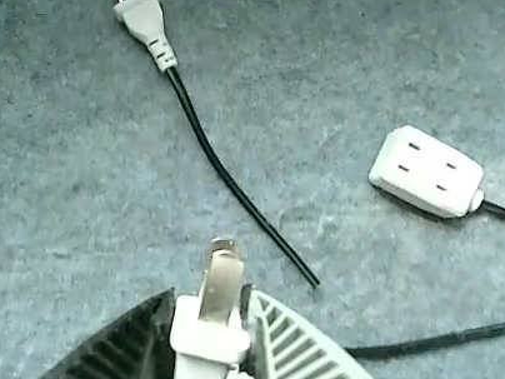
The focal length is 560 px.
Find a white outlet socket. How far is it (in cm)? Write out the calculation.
Location: (425, 171)
Opposite edges: (380, 150), (481, 200)
Size in pixels = √((481 − 380)² + (200 − 150)²) = 113 px
Real size ≈ 5.3 cm
Distance from the camera = focal length × real size / size in pixels = 560 × 5.3 / 113 = 26.3 cm
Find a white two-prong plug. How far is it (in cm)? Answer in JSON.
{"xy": [196, 368], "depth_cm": 11.5}
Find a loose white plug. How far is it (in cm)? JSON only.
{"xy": [140, 15], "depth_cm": 27.0}
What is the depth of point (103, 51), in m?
0.28
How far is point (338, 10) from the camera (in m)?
0.28
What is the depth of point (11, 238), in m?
0.28
